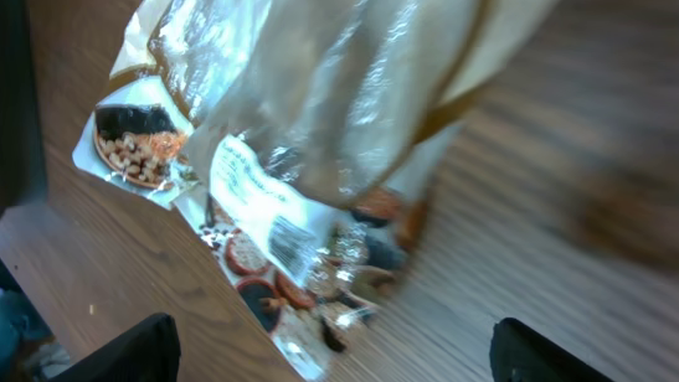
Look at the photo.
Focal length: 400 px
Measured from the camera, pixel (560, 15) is 4.0 in away.
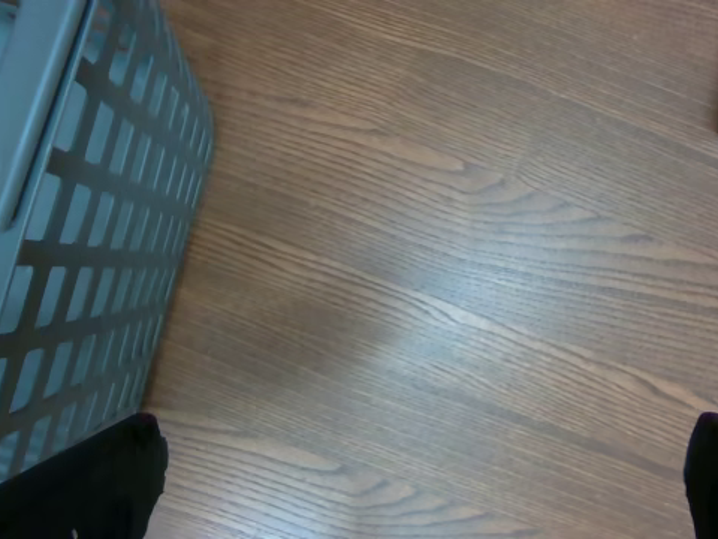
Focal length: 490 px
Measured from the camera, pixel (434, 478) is 16.5 in away.
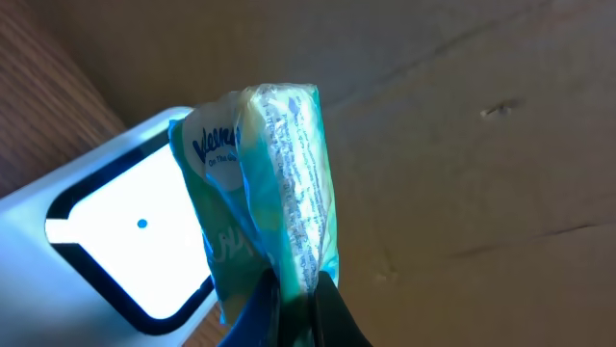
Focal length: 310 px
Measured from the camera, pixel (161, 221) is 5.4 in away.
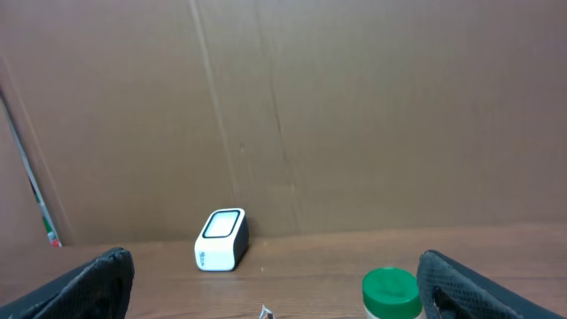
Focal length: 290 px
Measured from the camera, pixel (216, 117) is 26.5 in away.
